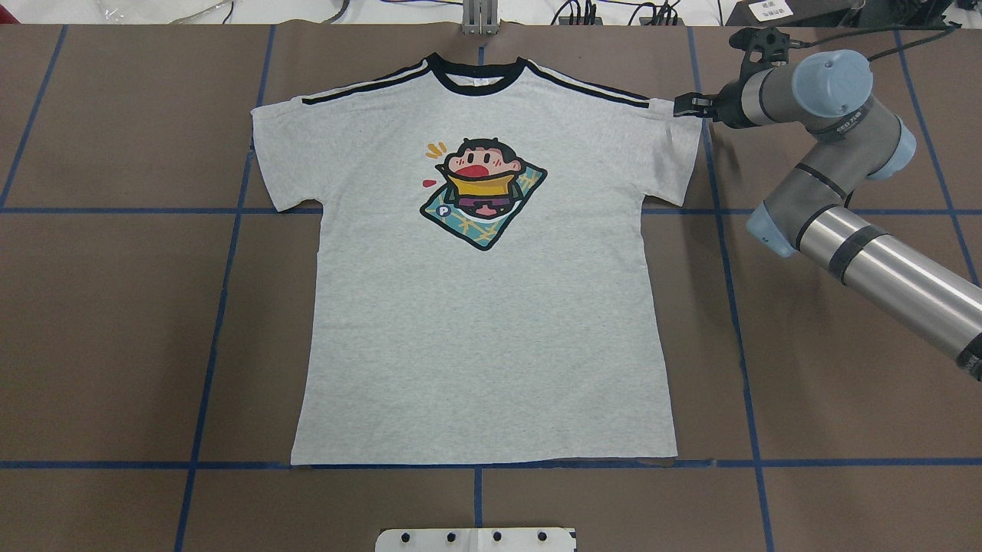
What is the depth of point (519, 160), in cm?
93.1
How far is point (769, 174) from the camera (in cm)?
93.1
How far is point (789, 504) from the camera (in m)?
0.74
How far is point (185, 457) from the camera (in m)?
0.76
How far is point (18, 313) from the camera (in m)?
0.82
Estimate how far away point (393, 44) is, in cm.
102.2
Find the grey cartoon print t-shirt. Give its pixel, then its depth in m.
(482, 290), 0.847 m
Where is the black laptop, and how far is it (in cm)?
(741, 13), 112.2 cm
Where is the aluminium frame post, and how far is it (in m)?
(479, 17), 0.990 m
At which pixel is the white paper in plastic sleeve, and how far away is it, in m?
(120, 11), 1.169 m
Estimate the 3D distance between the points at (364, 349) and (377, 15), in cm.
79.2
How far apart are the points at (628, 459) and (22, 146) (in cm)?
113.0
